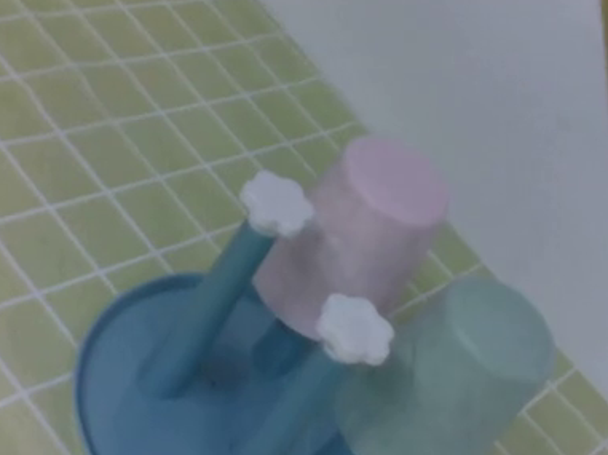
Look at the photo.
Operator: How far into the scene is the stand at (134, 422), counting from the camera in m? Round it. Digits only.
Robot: 0.46
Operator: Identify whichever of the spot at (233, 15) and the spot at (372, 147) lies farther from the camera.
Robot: spot at (233, 15)
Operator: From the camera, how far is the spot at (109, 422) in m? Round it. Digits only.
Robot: 0.46
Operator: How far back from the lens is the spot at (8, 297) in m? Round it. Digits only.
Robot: 0.48
